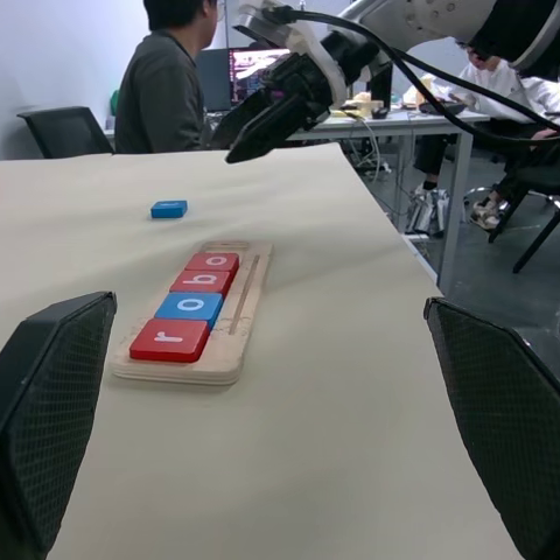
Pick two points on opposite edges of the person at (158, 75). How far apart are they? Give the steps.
Real span ≈ 16.2 cm
Edge pixels: (123, 73), (199, 79)
Span in the image = √((199 − 123)² + (79 − 73)²) = 76 px
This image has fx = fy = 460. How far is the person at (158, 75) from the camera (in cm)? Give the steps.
Depth = focal length × real span ÷ span in the image = 460 × 16.2 ÷ 76 = 98.1 cm
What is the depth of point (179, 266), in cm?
31.1
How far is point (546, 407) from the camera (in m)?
0.064
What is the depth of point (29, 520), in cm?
6.3
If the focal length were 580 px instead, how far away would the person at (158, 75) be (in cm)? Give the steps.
Depth = focal length × real span ÷ span in the image = 580 × 16.2 ÷ 76 = 123.6 cm
